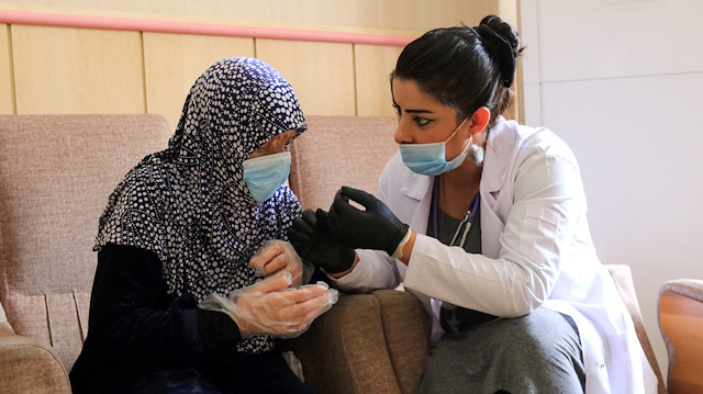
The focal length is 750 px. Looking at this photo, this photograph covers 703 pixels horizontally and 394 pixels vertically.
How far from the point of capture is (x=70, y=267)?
1.85 metres

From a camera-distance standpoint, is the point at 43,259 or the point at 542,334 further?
the point at 43,259

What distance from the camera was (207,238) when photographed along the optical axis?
1560mm

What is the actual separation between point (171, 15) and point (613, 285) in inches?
61.6

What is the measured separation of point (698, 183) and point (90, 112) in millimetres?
1903

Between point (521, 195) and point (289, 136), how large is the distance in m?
0.50

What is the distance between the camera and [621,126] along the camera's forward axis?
246 cm

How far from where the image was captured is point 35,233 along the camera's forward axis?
1.83m

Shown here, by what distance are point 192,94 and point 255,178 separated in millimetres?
233

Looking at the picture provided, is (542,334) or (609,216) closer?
(542,334)

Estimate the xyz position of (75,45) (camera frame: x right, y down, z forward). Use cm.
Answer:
(-83, -46, 226)

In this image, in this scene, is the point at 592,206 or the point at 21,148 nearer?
the point at 21,148

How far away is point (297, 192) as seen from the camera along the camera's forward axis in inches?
87.6

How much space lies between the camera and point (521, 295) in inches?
57.2

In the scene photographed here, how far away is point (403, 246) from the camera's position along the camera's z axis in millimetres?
1513

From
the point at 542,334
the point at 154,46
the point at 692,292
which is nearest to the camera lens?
the point at 542,334

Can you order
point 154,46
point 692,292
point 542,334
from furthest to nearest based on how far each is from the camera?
point 154,46 → point 692,292 → point 542,334

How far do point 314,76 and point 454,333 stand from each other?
1.31 meters

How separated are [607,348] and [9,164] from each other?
1457mm

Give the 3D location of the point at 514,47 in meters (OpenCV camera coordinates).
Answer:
(0.36, -0.33, 1.64)

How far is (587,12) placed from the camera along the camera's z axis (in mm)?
2467

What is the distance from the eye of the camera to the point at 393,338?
1598 mm

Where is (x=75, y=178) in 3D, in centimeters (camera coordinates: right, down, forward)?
(-70, -5, 189)
